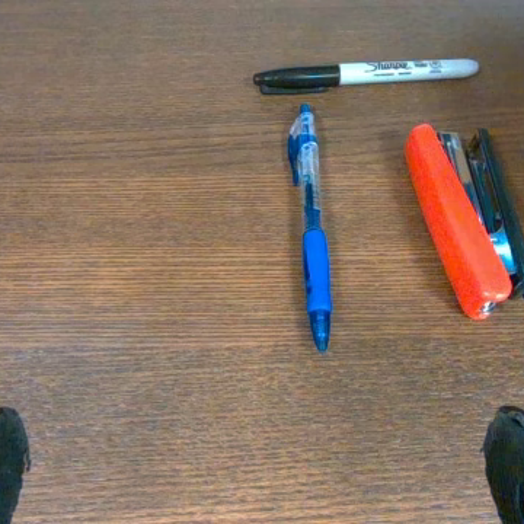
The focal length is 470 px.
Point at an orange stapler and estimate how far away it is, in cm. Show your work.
Location: (466, 203)
Edges: (432, 235), (513, 207)
Span in the image = √((513 − 432)² + (235 − 207)²) = 86 px
Physical span ≈ 4.0 cm
Depth = focal length × physical span ÷ span in the image = 470 × 4.0 ÷ 86 = 21.9 cm
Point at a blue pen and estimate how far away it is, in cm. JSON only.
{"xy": [304, 144], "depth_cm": 25.1}
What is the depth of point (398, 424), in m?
0.189
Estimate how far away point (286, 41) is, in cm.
31.0
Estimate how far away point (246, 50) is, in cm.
30.5
